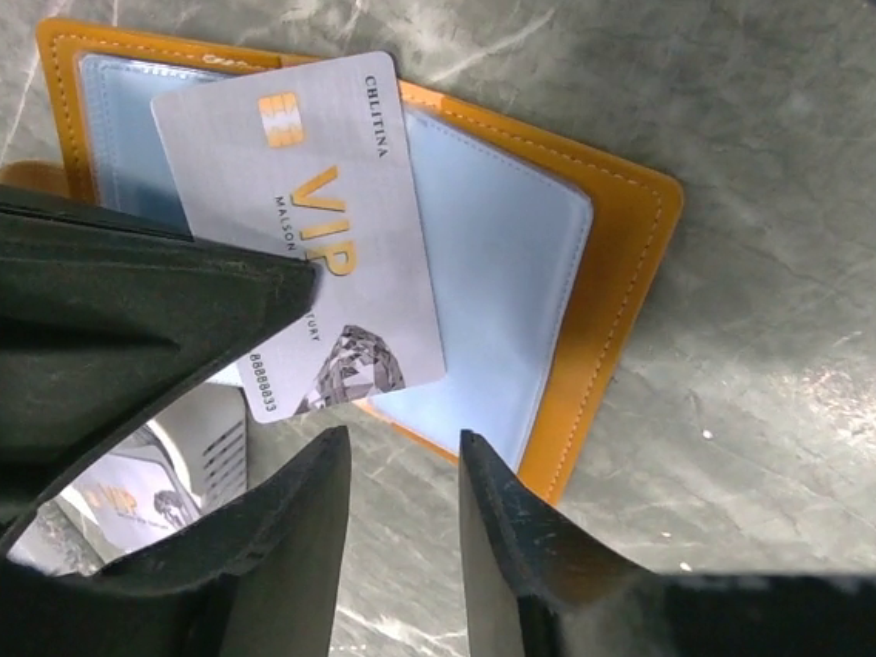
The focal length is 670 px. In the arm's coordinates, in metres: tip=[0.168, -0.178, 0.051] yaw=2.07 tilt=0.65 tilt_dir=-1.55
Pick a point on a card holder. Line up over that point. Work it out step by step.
Card holder: at (636, 195)
Where the gripper would land: (496, 360)
Offset right in the picture ≈ 0.029 m
Offset up in the picture ≈ 0.050 m
Picture right, in the arm's axes = (cos(yaw), sin(yaw)) = (cos(2.07), sin(2.07)) = (-0.479, 0.878)
Picture up, in the arm's axes = (-sin(yaw), cos(yaw)) = (-0.878, -0.479)
Move = offset right × picture right + offset up × picture up = 0.029 × (-0.479, 0.878) + 0.050 × (-0.878, -0.479) = (-0.058, 0.002) m
Goal = tip + move = (0.168, -0.178) + (-0.058, 0.002) = (0.110, -0.176) m
Distance to move = √((-0.058)² + 0.002²) = 0.058 m
Lined up before the move (within 0.02 m)? 0.058 ≥ 0.02, so no
